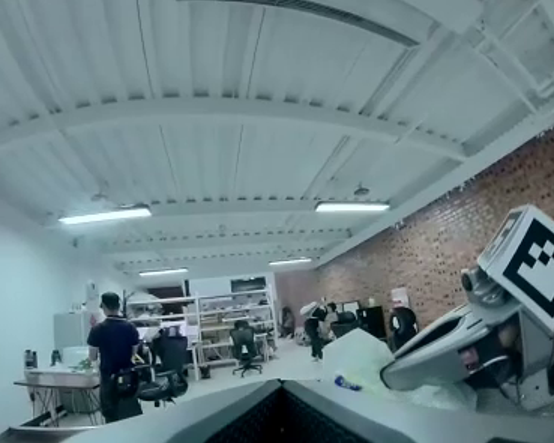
i need the depth for the surface at (x=305, y=170)
Tell me briefly.
Approximately 3.02m.

Which is at less depth: the surface at (x=451, y=388) or the surface at (x=442, y=174)? Tell me briefly.
Closer: the surface at (x=451, y=388)

What's the depth of the surface at (x=440, y=232) in this frame? Tell me briefly.
Maybe 3.00m.

Find the difference in distance from the camera, the surface at (x=252, y=223) versus the surface at (x=143, y=134). Tell me briefly.
About 1.96m further away.

Estimate depth: the surface at (x=207, y=314). Tell me briefly.
Approximately 3.95m.

